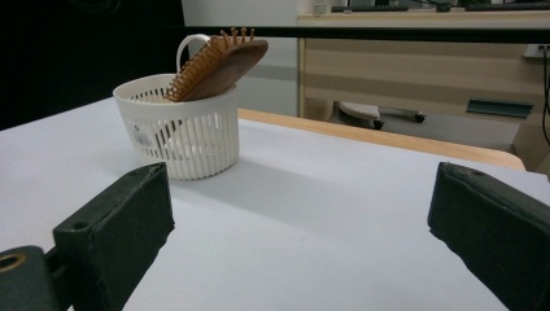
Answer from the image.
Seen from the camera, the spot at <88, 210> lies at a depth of 0.064 meters.
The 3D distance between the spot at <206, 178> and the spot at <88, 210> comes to 0.287 meters.
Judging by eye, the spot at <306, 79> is 1.538 meters from the camera.
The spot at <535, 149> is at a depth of 1.352 meters.
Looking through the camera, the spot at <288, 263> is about 0.229 meters away.
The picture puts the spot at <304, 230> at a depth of 0.263 meters.
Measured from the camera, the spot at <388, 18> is 1.183 meters away.
